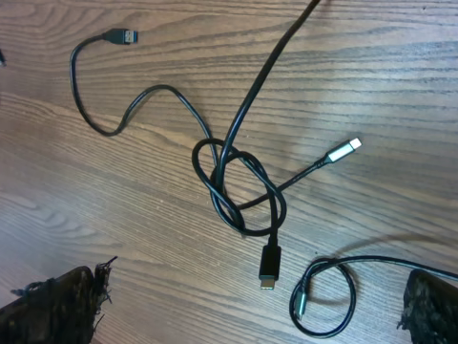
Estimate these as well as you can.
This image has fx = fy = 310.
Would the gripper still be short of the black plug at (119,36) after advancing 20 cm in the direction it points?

Yes.

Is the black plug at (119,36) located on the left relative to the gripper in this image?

Yes.

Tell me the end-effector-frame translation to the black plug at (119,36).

15.3 cm left, 6.4 cm up, 29.8 cm forward.

